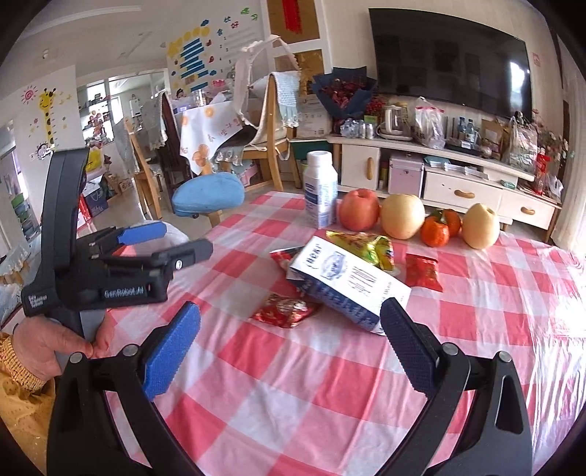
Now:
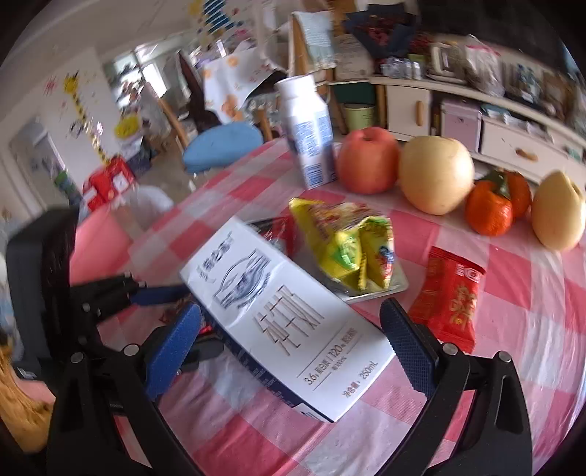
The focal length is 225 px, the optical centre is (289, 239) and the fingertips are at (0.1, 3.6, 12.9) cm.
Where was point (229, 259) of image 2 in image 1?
[322, 257]
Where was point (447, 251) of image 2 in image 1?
[415, 254]
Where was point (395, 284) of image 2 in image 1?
[393, 271]
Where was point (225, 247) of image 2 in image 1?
[317, 251]
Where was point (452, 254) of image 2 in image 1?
[418, 255]
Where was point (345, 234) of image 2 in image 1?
[371, 245]
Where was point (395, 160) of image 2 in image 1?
[377, 209]
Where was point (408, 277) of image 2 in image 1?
[398, 268]
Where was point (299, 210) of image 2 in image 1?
[334, 237]
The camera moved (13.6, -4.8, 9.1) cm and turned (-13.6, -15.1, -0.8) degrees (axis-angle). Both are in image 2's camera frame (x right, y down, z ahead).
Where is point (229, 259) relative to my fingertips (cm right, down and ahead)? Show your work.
In image 1: (322, 257)
Lens distortion: small
Without the rotation = (322, 257) rotated by (13.6, 15.1, 0.8) degrees = (388, 203)
Disparity in x = 388 - 229 = 159 px
Pixels from centre = 388 - 289 = 99 px
Depth = (focal length × move right - pixels from centre × move ahead) / disparity = (225 × 13.6 - 99 × 9.1) / 159 = (3060 - 900.9) / 159 = 2159.1 / 159 = 13.6 cm
Right of the camera ≈ -3.8 cm
Down from the camera ≈ 1.3 cm
Offset = (right, down, depth) - fingertips = (-3.8, 1.3, 13.6) - (0.1, 3.6, 12.9) = (-3.9, -2.3, 0.7) cm
If I closed now, would that point be between the fingertips? no
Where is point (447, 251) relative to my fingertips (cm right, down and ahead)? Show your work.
In image 1: (415, 254)
Lens distortion: large, but it mostly cancels out here
Without the rotation = (415, 254) rotated by (13.6, 15.1, 0.8) degrees = (512, 200)
Disparity in x = 512 - 447 = 65 px
Pixels from centre = 512 - 289 = 223 px
Depth = (focal length × move right - pixels from centre × move ahead) / disparity = (225 × 13.6 - 223 × 9.1) / 65 = (3060 - 2029.3) / 65 = 1030.7 / 65 = 15.9 cm
Right of the camera ≈ 13.7 cm
Down from the camera ≈ 1.1 cm
Offset = (right, down, depth) - fingertips = (13.7, 1.1, 15.9) - (0.1, 3.6, 12.9) = (13.6, -2.5, 3.0) cm
If I closed now, would that point be between the fingertips? no
